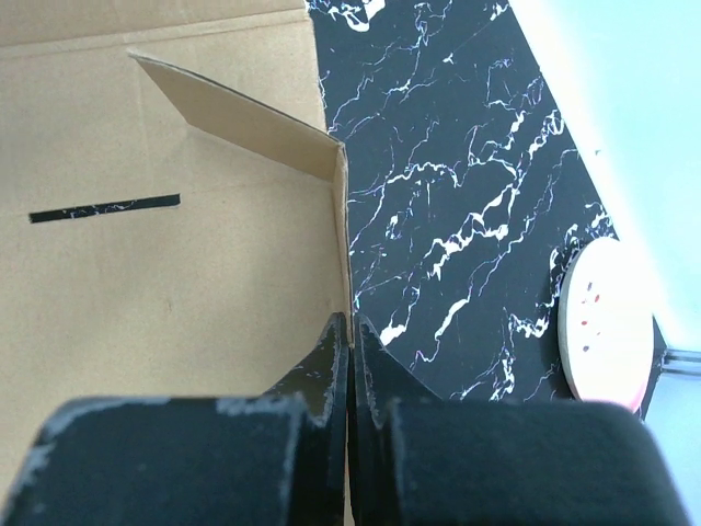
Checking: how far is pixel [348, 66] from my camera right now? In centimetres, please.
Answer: About 30.6 centimetres.
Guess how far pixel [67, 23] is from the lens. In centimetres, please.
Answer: About 15.7 centimetres.
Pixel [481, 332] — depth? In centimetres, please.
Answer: About 36.8 centimetres.
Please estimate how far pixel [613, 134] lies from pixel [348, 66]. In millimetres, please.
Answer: About 353 millimetres.
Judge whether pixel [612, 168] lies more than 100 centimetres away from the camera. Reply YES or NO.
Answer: NO.
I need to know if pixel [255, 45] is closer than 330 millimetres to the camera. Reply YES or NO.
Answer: YES.
